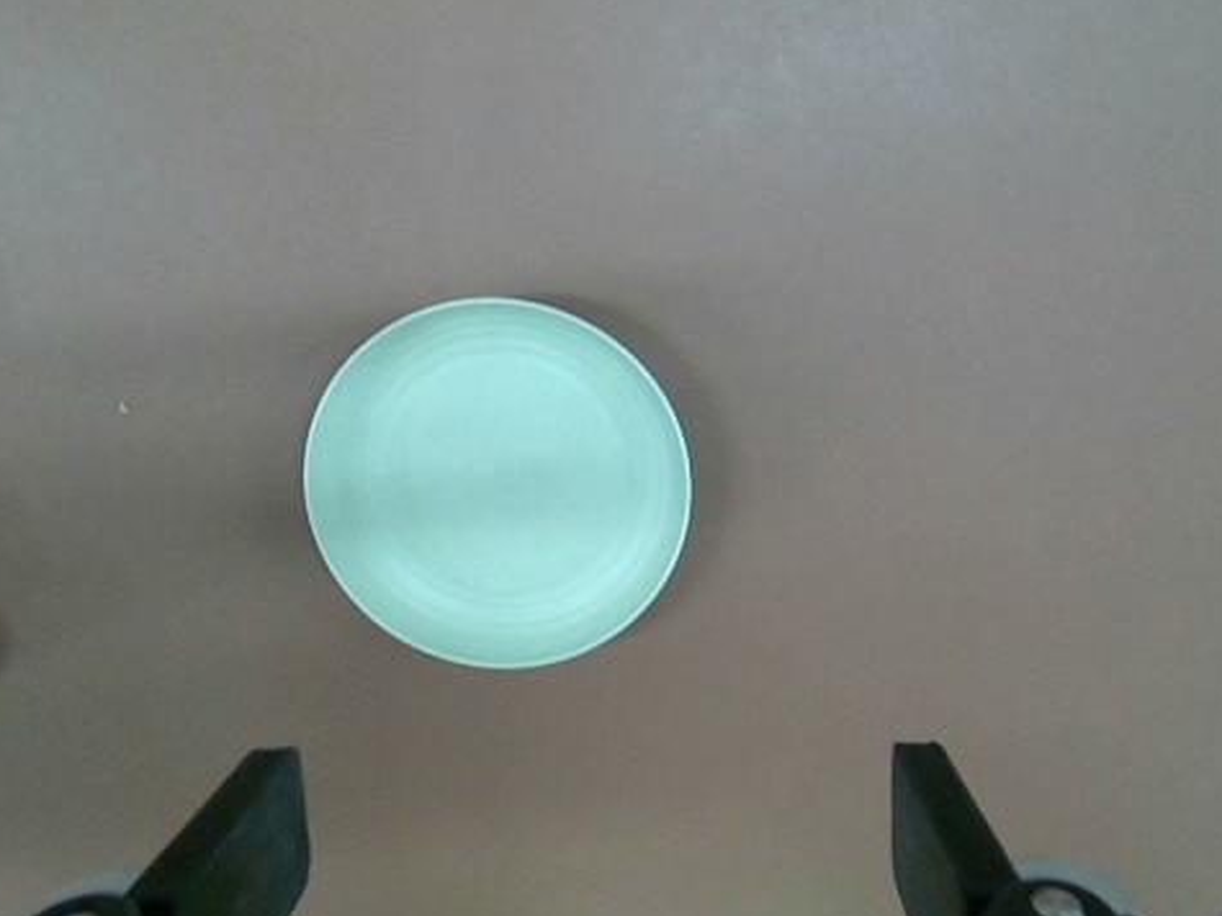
camera range to the pale green round plate - 59.0 cm
width of the pale green round plate in scene - 22.2 cm
